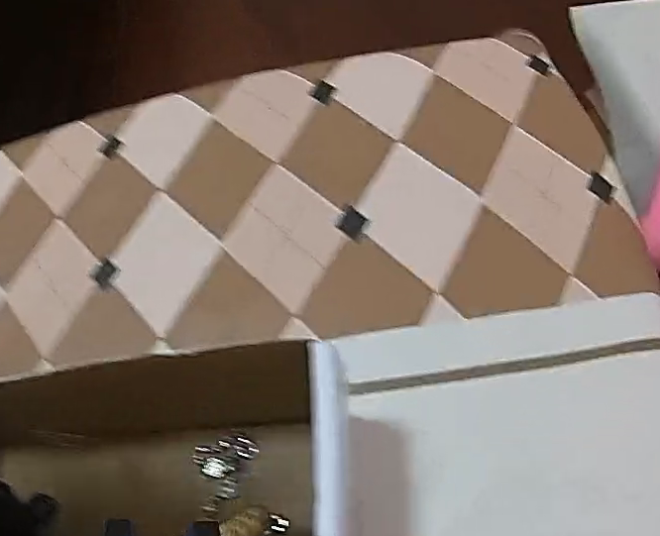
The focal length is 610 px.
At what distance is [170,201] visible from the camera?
299 millimetres

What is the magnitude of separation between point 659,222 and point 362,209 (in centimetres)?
38.1

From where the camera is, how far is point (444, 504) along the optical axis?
0.694 ft

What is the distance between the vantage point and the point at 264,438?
0.231m

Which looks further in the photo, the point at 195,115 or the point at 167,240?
the point at 195,115

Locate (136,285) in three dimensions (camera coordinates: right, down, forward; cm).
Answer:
(-9.0, 0.8, 27.7)

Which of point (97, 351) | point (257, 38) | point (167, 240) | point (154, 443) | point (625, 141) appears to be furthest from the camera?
point (257, 38)

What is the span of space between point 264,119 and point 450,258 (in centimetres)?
12.4

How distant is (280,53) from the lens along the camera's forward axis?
1.022m

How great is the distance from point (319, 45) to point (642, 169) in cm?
60.4

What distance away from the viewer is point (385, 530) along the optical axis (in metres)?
0.209

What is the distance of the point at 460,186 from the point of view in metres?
0.278

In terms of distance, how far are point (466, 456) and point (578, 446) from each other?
0.046 metres

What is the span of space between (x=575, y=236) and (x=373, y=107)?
4.66 inches

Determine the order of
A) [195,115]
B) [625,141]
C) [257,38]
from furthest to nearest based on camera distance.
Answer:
[257,38], [625,141], [195,115]

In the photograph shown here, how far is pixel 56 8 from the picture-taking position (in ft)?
4.113

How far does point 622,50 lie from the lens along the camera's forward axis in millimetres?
631

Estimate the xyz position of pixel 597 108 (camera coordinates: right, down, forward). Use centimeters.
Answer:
(33.6, -20.3, 68.6)

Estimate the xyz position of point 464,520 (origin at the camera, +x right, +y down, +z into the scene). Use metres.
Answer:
(0.053, 0.088, 0.208)

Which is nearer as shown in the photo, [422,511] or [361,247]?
[422,511]

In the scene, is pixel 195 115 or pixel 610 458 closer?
pixel 610 458

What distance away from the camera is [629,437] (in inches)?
8.41

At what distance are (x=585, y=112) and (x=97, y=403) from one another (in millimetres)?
270
